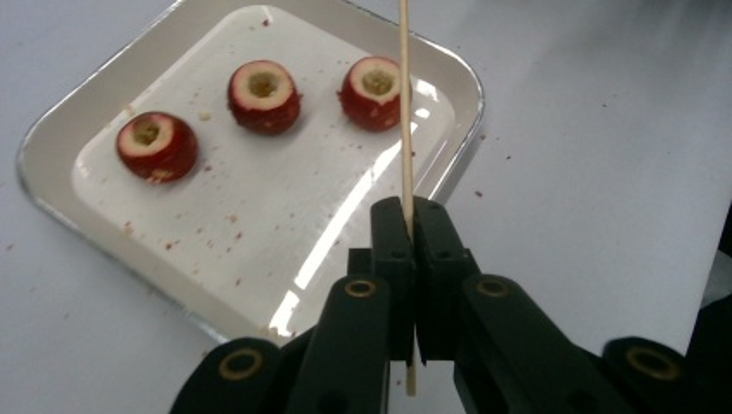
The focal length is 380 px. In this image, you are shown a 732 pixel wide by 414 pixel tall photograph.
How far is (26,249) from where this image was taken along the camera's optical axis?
5.85 inches

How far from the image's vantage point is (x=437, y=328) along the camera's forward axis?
76 millimetres

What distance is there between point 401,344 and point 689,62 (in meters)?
0.227

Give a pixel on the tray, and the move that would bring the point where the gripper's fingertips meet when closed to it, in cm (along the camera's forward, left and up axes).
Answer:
[59,199], offset (3.3, 13.1, 1.1)

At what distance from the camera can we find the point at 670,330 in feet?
0.472

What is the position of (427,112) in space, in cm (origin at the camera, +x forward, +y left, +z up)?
(17.6, -2.9, 4.4)

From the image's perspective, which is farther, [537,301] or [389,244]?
[537,301]

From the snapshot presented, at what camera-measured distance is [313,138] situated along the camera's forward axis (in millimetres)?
168

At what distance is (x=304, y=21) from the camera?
195 mm

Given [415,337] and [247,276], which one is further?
[247,276]

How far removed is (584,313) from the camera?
146 mm

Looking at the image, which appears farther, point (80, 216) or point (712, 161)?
point (712, 161)

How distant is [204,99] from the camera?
175 millimetres

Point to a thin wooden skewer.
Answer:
[403,111]

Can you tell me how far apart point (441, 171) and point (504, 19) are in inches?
4.32

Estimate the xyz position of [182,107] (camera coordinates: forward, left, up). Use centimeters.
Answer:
(17.3, 8.5, 4.6)

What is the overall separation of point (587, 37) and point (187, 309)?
0.233 m

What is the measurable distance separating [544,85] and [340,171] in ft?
0.374

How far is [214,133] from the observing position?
0.168 m
